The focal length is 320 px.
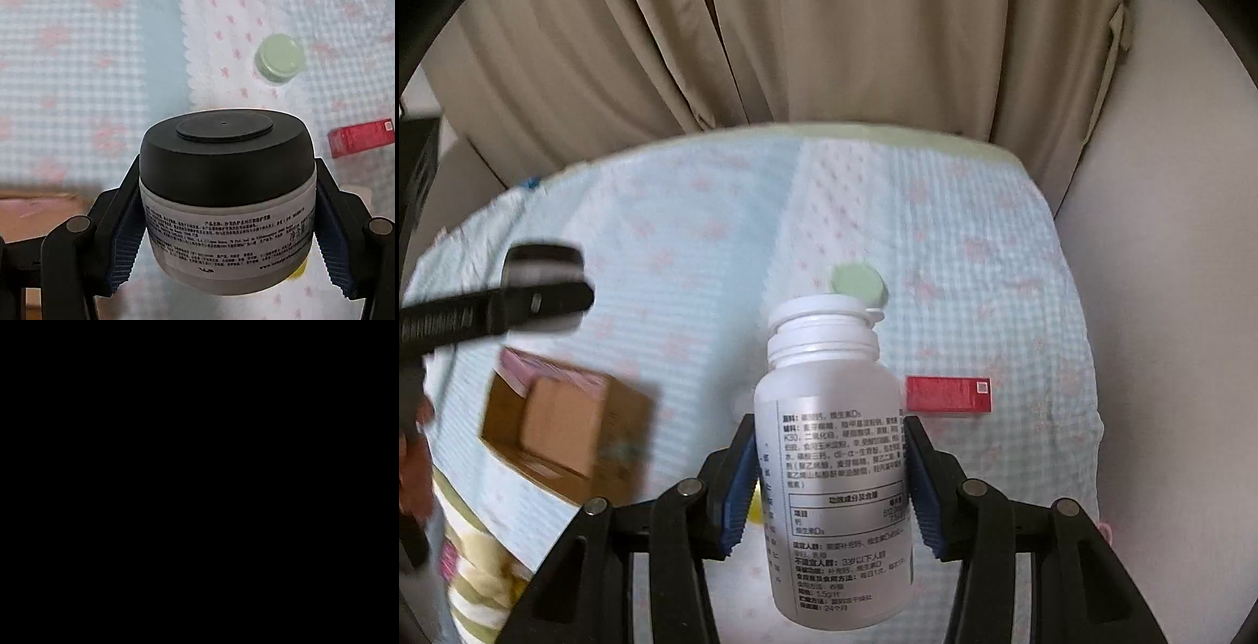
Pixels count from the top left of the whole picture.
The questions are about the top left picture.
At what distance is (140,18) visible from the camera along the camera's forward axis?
45.3cm

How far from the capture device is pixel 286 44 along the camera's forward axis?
1.449 feet

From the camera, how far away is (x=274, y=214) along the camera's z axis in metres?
0.08

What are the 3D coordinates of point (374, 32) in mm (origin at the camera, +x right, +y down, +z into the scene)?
(341, -234, 521)

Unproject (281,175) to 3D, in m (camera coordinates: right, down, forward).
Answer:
(0.021, 0.004, 0.083)

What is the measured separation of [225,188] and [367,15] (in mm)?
622

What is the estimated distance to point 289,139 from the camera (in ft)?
0.28

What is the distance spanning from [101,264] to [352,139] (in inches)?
17.25

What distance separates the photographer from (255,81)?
1.533 feet

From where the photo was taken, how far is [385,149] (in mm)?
480

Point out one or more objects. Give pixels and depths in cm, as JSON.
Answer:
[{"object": "black domed lid", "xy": [225, 164], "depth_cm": 7.9}, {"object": "light green cap", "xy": [279, 60], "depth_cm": 43.8}, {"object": "small red rectangular box", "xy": [362, 138], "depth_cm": 43.8}]

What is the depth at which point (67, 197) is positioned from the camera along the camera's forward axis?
31.5 cm

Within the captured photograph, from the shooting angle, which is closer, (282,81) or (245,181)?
(245,181)

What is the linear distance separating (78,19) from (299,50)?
13.40 inches

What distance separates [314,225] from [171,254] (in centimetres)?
4.4

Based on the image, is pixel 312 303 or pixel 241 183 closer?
pixel 241 183

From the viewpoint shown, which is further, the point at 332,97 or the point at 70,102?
the point at 332,97

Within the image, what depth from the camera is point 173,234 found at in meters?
0.09
